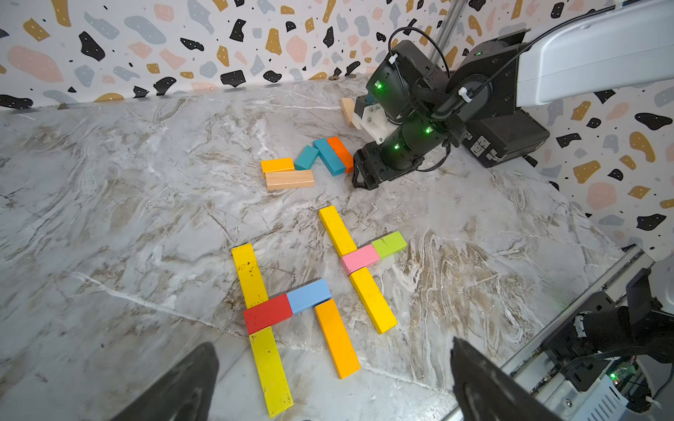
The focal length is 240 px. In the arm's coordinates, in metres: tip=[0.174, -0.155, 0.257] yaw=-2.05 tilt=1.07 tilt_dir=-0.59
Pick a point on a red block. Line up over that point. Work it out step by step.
Red block: pixel (268, 313)
Going straight down, the gripper lands at: (294, 376)
Offset right in the picture ~ -0.041 m
Offset up in the picture ~ 0.066 m
Picture right, in the arm's axes = (cos(yaw), sin(yaw)) = (cos(-2.05), sin(-2.05)) = (-0.461, -0.887)
Picture up, in the arm's axes = (-sin(yaw), cos(yaw)) = (0.887, -0.461)
Move = offset right * picture right + offset up * picture up = -0.041 * (-0.461, -0.887) + 0.066 * (0.887, -0.461) = (0.077, 0.006) m
Goal = tip + move = (0.174, -0.155) + (0.077, 0.006) = (0.251, -0.149) m
Length of the move = sqrt(0.077**2 + 0.006**2) = 0.077 m
Already lined up (within 0.02 m)? 0.077 >= 0.02, so no
